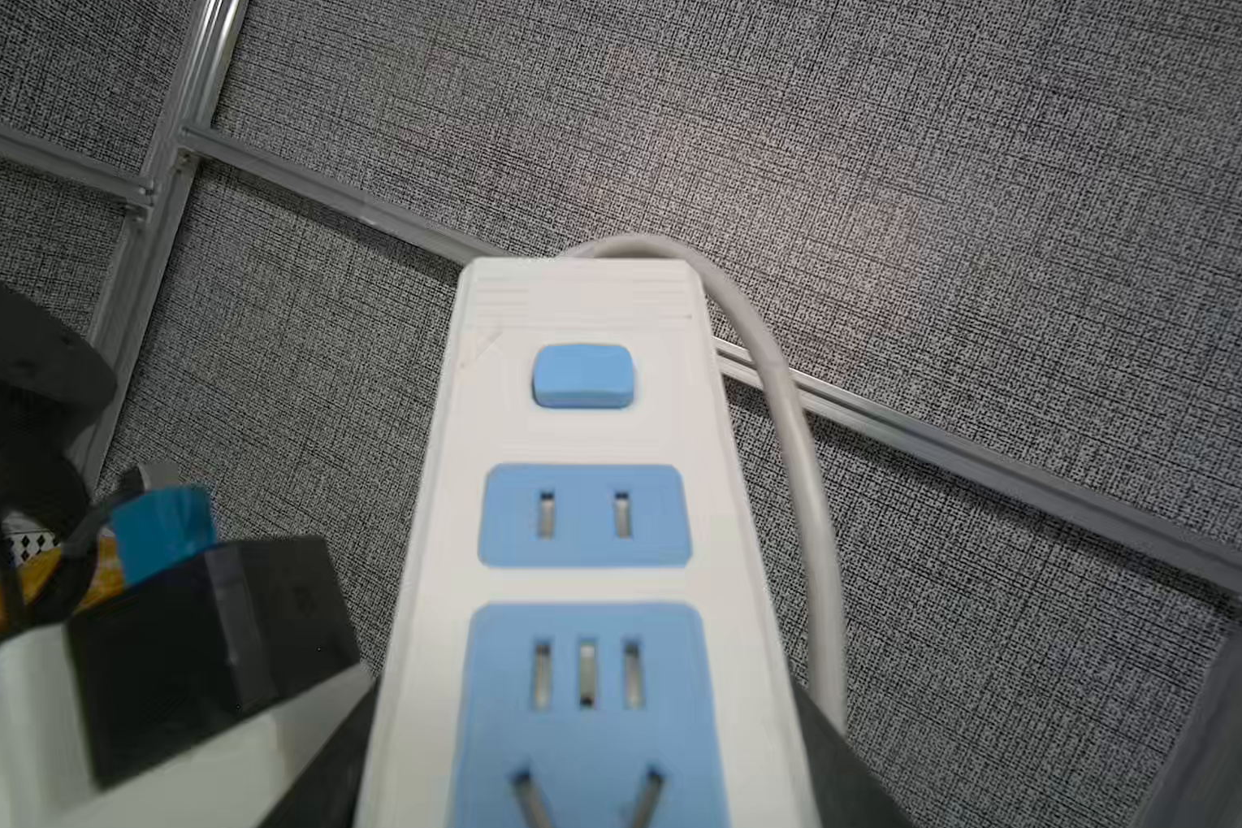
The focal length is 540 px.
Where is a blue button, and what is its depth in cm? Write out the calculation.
Position in the image: (582, 375)
Edge pixels: (533, 376), (633, 376)
Apparent size = 633 - 533 = 100 px
Actual size ~ 1.9 cm
Depth = focal length * actual size / apparent size = 540 * 1.9 / 100 = 10.3 cm
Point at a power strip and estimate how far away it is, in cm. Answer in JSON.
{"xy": [587, 744], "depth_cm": 7.1}
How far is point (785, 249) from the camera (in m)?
0.545
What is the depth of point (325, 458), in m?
0.664
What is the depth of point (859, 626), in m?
0.504
